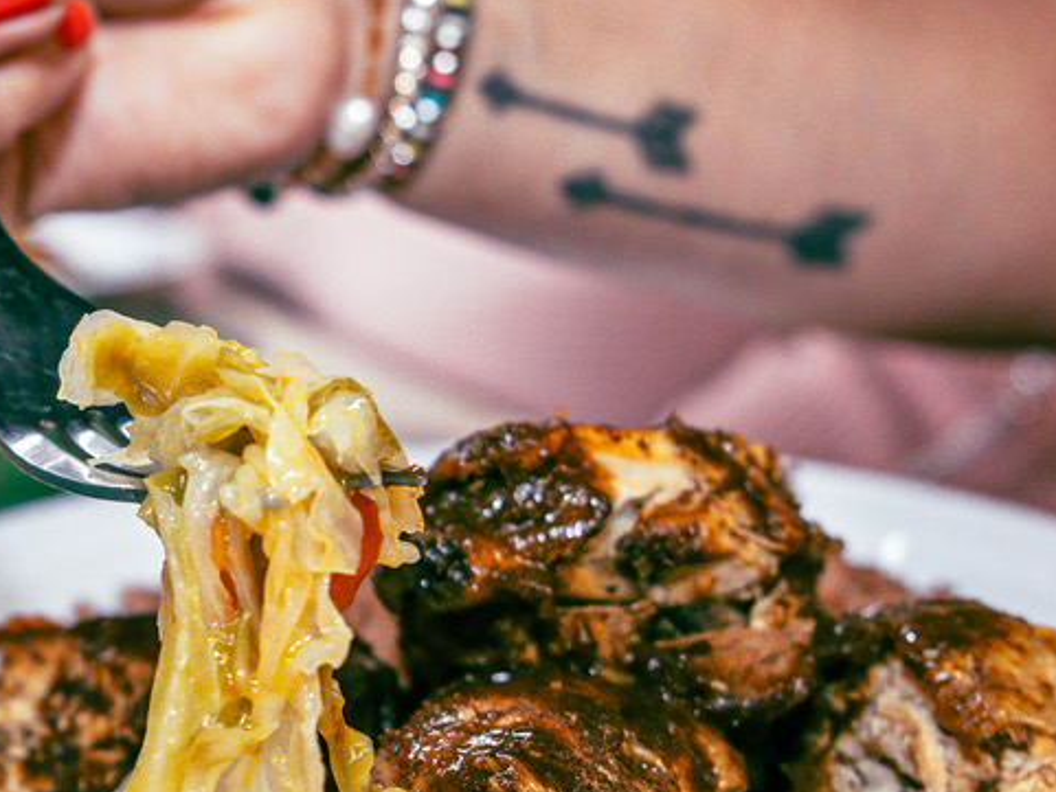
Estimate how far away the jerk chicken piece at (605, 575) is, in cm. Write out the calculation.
Endpoints: (376, 575), (817, 632)
Actual size ≈ 6.4 cm
Apparent size = sqrt((817 - 376)^2 + (632 - 575)^2) = 445 px
Focal length ≈ 2430 px
Distance from the camera = focal length * actual size / apparent size = 2430 * 6.4 / 445 = 34.9 cm
